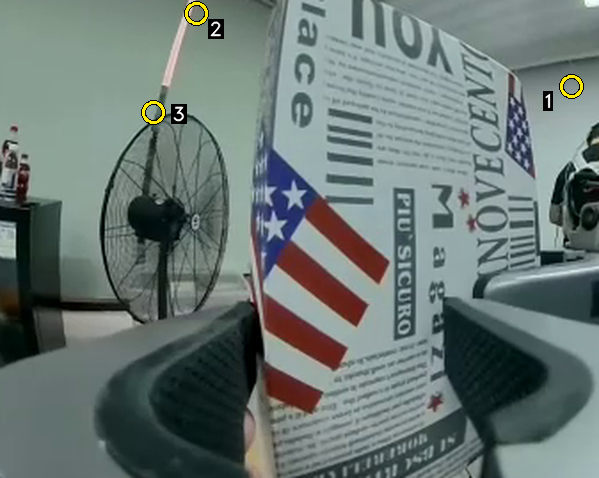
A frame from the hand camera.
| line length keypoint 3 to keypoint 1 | 10.5 ft. |
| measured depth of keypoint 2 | 4.0 ft. |
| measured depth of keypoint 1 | 4.3 ft. |
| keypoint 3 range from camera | 4.3 ft. |
